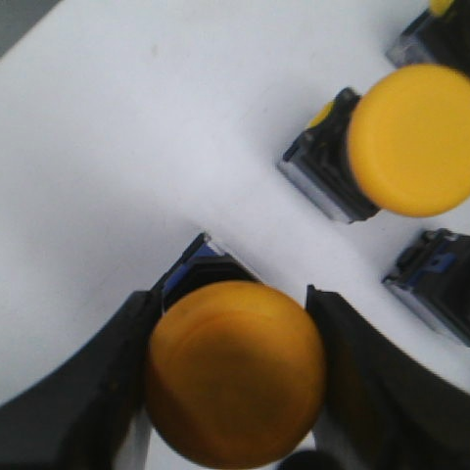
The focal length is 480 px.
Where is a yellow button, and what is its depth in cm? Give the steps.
Position in the image: (420, 132)
Endpoints: (421, 65), (421, 215)
Size in pixels = 215 - 65 = 150 px
True size: about 3.8 cm
Depth = focal length * true size / size in pixels = 480 * 3.8 / 150 = 12.2 cm
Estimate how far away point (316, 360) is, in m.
0.096
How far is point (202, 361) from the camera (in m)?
0.094
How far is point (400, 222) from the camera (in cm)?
20.3
